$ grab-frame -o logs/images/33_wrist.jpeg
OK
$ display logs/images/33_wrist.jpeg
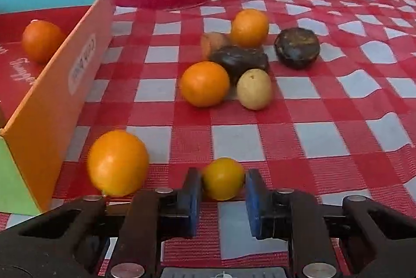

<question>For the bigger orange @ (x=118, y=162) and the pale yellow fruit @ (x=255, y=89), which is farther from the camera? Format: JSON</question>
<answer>{"value": "pale yellow fruit"}</answer>
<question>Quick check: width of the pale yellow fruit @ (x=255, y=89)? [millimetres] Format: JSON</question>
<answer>{"value_mm": 26}</answer>
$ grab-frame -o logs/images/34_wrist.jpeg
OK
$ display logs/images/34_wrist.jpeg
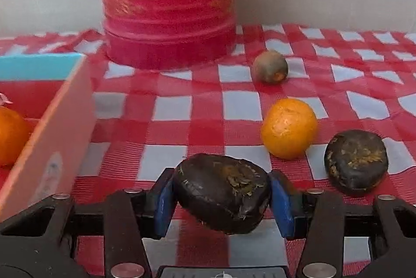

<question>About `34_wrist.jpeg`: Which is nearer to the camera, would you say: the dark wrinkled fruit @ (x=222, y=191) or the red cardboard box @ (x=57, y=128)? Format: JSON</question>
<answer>{"value": "dark wrinkled fruit"}</answer>
